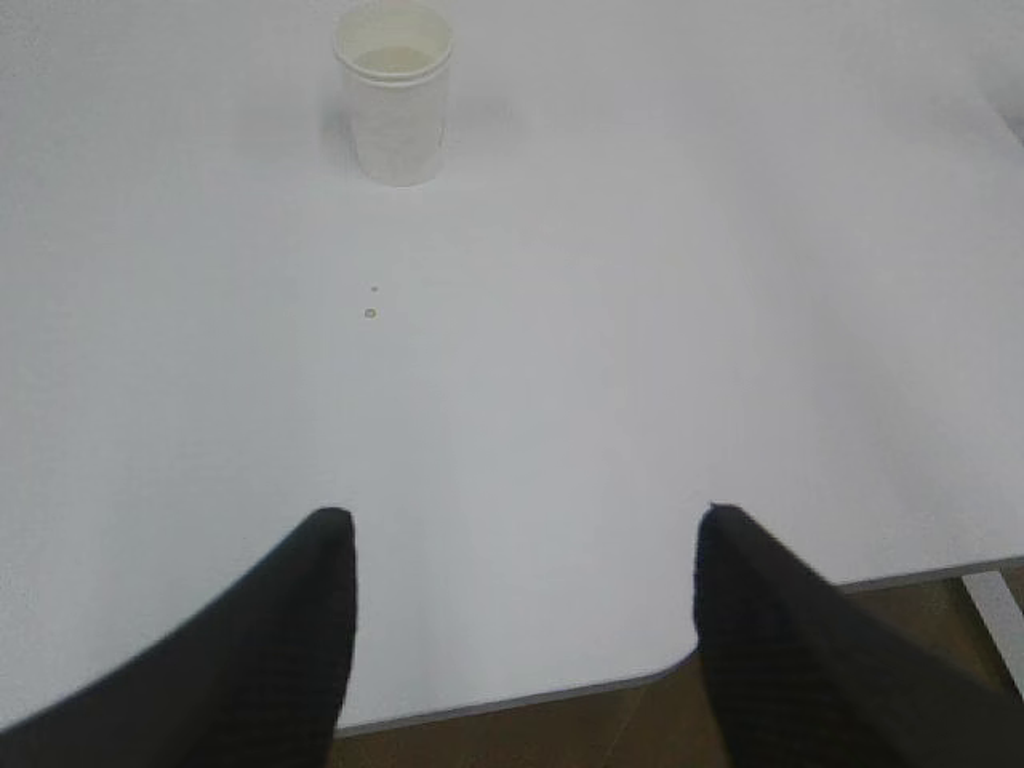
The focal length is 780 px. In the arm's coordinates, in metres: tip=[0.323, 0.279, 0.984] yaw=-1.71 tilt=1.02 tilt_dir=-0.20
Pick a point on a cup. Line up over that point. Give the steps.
Cup: pixel (394, 93)
Where the gripper would land: below the image
Gap right in the image ≈ -0.054 m
Gap up in the image ≈ 0.331 m
Image right, in the arm's axes = (cos(yaw), sin(yaw)) = (cos(-1.71), sin(-1.71)) = (-0.139, -0.990)
Image up, in the arm's axes = (-sin(yaw), cos(yaw)) = (0.990, -0.139)
Move = gap right · image right + gap up · image up = -0.054 · (-0.139, -0.990) + 0.331 · (0.990, -0.139) = (0.335, 0.007) m
Target = tip + move = (0.323, 0.279) + (0.335, 0.007) = (0.658, 0.286) m
Length of the move = √(0.335² + 0.007²) = 0.335 m
Lined up already (within 0.02 m)? 0.335 ≥ 0.02, so no
